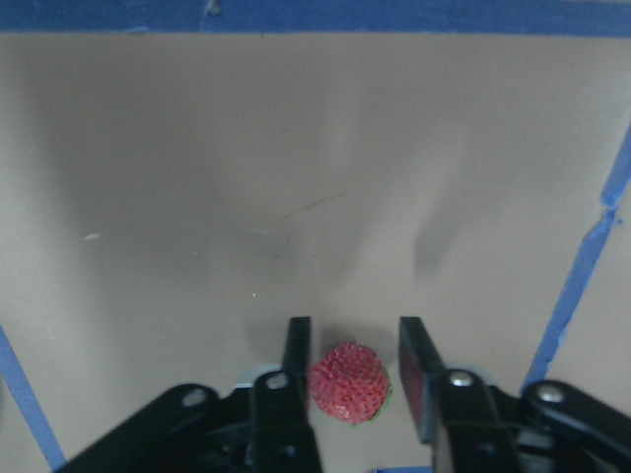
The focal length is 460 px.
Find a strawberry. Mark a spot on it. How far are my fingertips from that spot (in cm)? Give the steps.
Where the fingertips would meet: at (356, 347), depth ≈ 15.9 cm
Strawberry: at (348, 381), depth ≈ 17.3 cm
Forward = object depth − fingertip depth = 17.3 − 15.9 = 1.4 cm
Right of the fingertips ≈ -0.2 cm
Down from the fingertips ≈ 1.7 cm
Total distance = √(forward² + right² + down²) = √(1.4² + (-0.2)² + 1.7²) = 2.2 cm
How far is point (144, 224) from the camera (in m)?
0.16
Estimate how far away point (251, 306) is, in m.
0.18
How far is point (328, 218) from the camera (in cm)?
16.5
